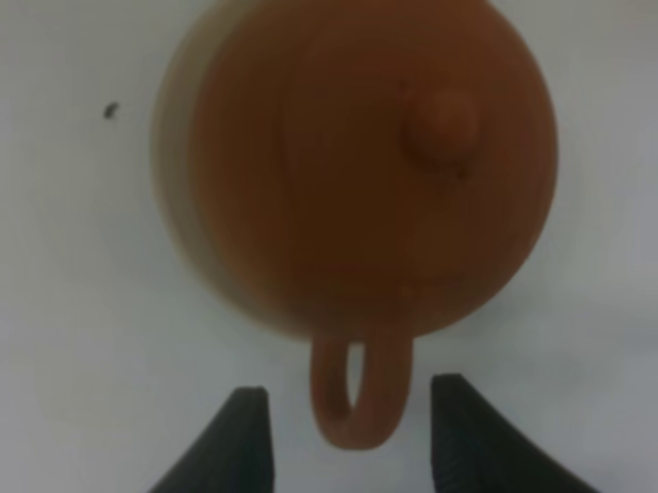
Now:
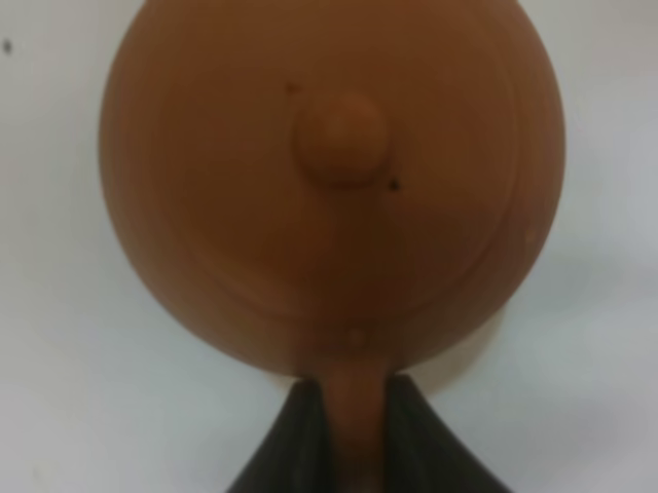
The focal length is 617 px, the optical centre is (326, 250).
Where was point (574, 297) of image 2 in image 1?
[584, 157]
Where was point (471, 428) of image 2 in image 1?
[477, 326]
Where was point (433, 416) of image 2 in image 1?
on the gripper
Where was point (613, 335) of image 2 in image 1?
[634, 203]
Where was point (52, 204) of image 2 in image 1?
out of view
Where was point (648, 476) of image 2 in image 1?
out of view
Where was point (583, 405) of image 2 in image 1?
[608, 290]
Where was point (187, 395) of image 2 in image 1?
[108, 296]
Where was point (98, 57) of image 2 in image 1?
out of view
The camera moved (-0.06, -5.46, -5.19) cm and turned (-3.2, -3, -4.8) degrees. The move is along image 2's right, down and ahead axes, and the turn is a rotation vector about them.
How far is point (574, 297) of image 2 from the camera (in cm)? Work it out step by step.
Same point in image 1: (584, 157)
Lens distortion: small
Corrected for the turn = (584, 157) rotated by (3.2, 3, 4.8) degrees = (634, 143)
Disparity in y = 143 - 297 = -154 px
Pixels from centre = 143 - 250 = -107 px
Depth = (focal length * move down - pixels from centre * move ahead) / disparity = (617 * (-5.46) - (-107) * (-5.19)) / (-154) = (-3368.82 - 555.33) / (-154) = -3924.15 / (-154) = 25.5 cm
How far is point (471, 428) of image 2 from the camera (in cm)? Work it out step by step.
Same point in image 1: (477, 326)
Lens distortion: small
Corrected for the turn = (477, 326) rotated by (3.2, 3, 4.8) degrees = (505, 306)
Disparity in y = 306 - 428 = -122 px
Pixels from centre = 306 - 250 = 56 px
Depth = (focal length * move down - pixels from centre * move ahead) / disparity = (617 * (-5.46) - 56 * (-5.19)) / (-122) = (-3368.82 - (-290.64)) / (-122) = -3078.18 / (-122) = 25.2 cm
